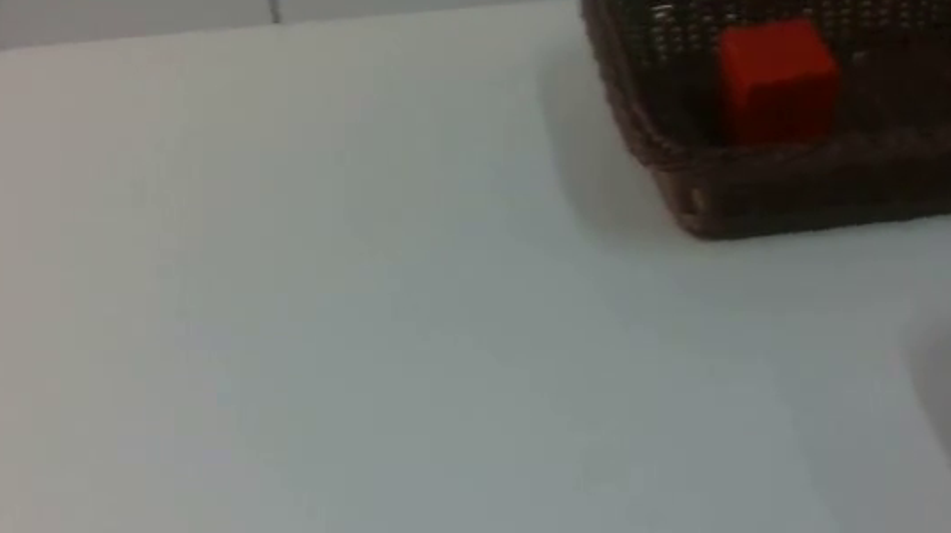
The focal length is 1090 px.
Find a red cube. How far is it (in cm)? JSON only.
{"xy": [777, 68], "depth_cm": 56.3}
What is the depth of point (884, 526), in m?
0.466
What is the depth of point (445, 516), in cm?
48.0
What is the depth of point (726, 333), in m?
0.543
